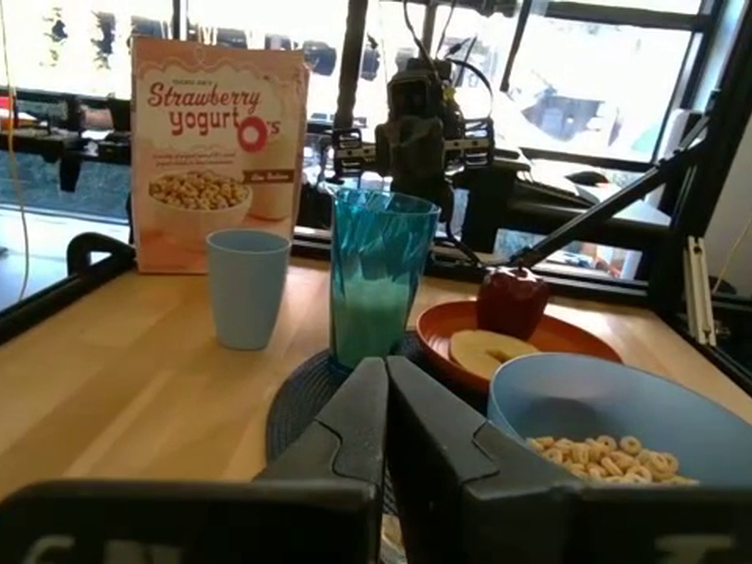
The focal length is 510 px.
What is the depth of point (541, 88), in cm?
313.6
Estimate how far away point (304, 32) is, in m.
3.185
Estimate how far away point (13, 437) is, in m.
0.336
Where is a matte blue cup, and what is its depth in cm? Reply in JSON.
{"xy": [257, 276], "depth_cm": 46.3}
